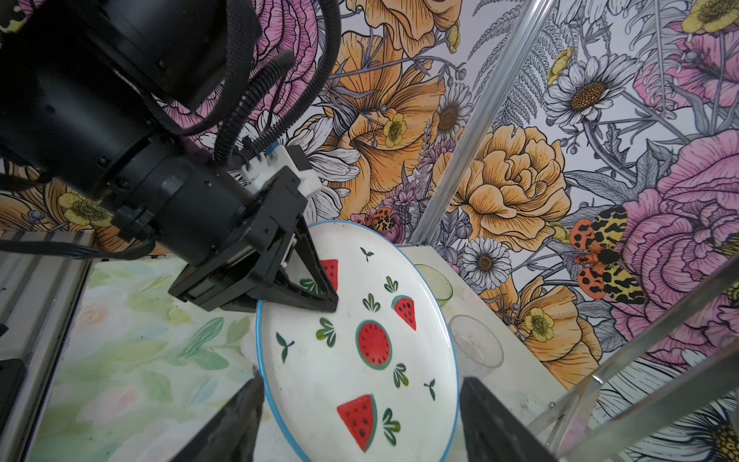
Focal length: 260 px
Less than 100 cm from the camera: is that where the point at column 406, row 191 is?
Yes.
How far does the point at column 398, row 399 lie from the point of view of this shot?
About 22.3 cm.
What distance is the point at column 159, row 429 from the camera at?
About 25.9 cm.
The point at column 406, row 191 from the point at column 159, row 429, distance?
About 60.6 cm.
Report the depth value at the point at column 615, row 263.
About 44.9 cm.
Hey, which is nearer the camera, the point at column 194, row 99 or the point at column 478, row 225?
The point at column 194, row 99.
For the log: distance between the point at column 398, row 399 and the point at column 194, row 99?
About 24.5 cm.
